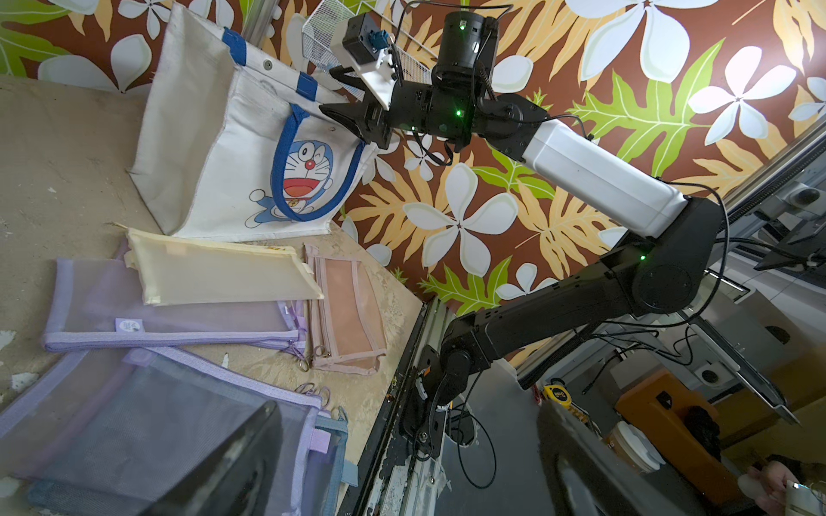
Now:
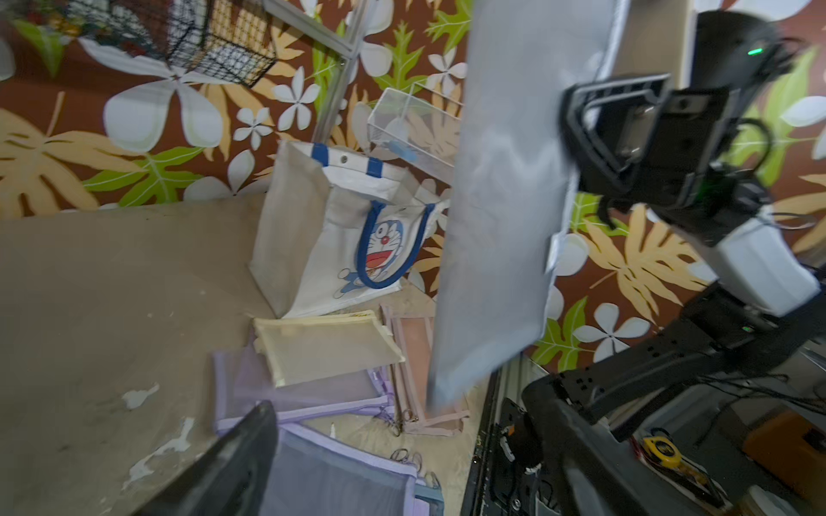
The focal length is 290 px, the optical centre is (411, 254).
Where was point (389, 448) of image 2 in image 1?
[294, 382]
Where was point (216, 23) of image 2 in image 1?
out of view
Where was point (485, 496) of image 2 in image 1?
[394, 430]
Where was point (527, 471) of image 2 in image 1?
[438, 408]
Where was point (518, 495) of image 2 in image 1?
[425, 429]
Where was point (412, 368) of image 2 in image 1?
[331, 307]
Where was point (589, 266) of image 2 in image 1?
[516, 226]
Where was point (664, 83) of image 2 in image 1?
moved
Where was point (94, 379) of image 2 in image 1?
out of view
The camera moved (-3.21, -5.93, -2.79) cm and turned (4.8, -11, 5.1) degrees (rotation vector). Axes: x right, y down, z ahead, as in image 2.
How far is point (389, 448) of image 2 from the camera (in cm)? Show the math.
Match in image 1: (294, 382)
Lens distortion: small, but non-square pixels can throw off triangulation
Depth by eye ≈ 39.8 cm
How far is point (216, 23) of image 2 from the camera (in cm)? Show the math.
Match in image 1: out of view, so can't triangulate
Depth by eye ≈ 48.1 cm
